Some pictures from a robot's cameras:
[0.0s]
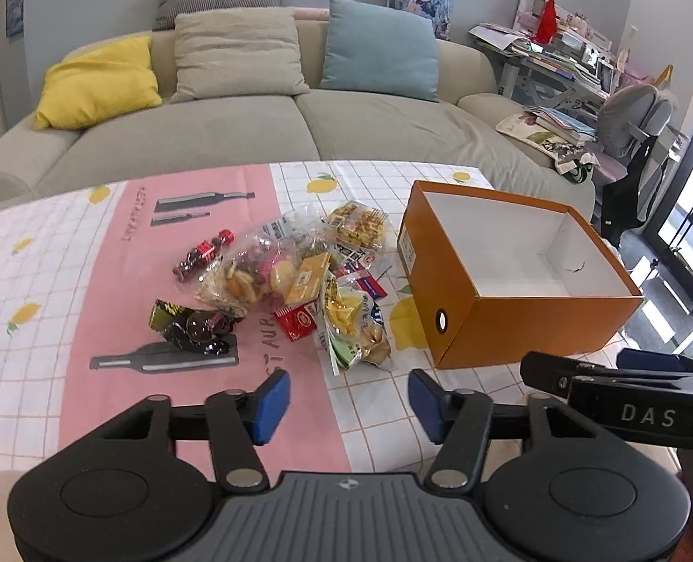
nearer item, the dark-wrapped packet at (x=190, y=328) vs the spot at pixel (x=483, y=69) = the dark-wrapped packet at (x=190, y=328)
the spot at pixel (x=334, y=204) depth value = 579 millimetres
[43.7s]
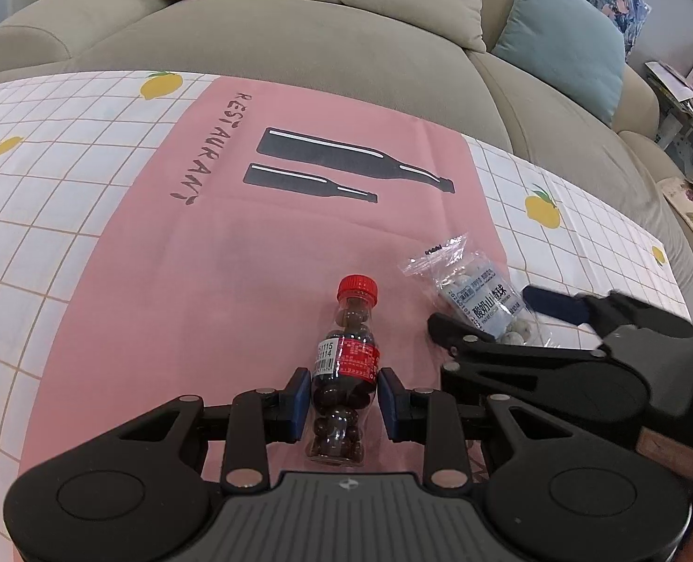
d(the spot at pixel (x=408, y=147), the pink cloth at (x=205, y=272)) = 233 millimetres
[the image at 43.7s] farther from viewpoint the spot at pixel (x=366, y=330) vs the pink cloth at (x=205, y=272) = the pink cloth at (x=205, y=272)
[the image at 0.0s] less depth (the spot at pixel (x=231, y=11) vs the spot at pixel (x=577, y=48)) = the spot at pixel (x=231, y=11)
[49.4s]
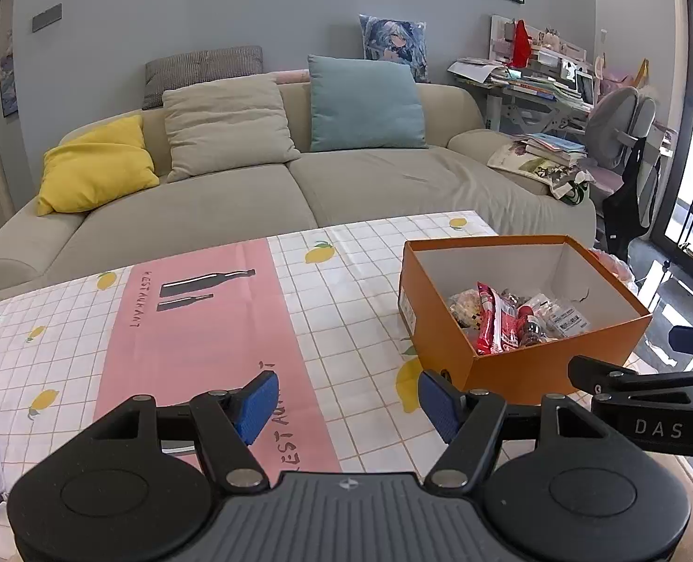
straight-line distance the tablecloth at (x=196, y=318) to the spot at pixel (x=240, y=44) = 1301 millimetres
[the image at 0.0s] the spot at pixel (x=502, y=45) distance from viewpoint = 1201 millimetres
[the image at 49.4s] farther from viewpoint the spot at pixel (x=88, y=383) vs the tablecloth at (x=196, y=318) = the tablecloth at (x=196, y=318)
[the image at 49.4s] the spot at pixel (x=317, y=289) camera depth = 560 millimetres
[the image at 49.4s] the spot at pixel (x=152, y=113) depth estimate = 1076 millimetres
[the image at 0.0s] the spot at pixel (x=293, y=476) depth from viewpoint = 59 millimetres
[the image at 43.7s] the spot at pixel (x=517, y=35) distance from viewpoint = 705 millimetres
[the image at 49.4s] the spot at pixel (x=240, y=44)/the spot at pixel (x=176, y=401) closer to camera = the spot at pixel (x=176, y=401)
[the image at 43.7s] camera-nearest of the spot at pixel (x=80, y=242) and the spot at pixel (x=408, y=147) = the spot at pixel (x=80, y=242)
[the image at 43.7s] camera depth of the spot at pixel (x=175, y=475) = 55 millimetres
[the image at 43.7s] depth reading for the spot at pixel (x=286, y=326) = 186 millimetres
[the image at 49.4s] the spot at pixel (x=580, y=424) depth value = 72 millimetres
